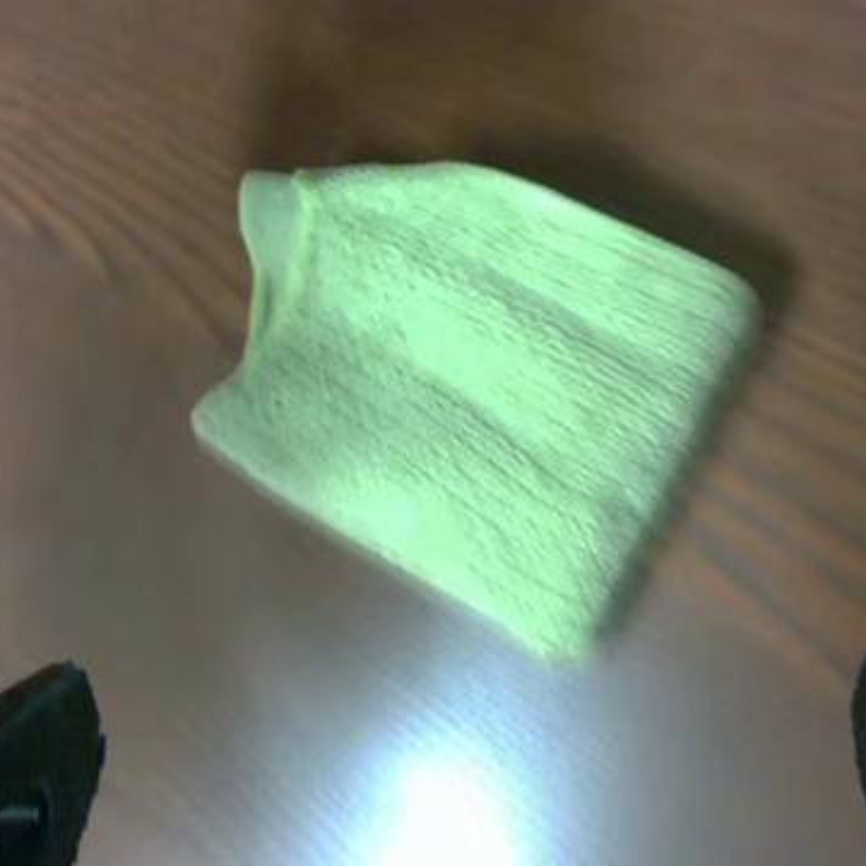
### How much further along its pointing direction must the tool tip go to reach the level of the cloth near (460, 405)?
14.8 centimeters

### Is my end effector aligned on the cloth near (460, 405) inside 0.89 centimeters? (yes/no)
no

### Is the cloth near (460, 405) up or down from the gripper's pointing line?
down

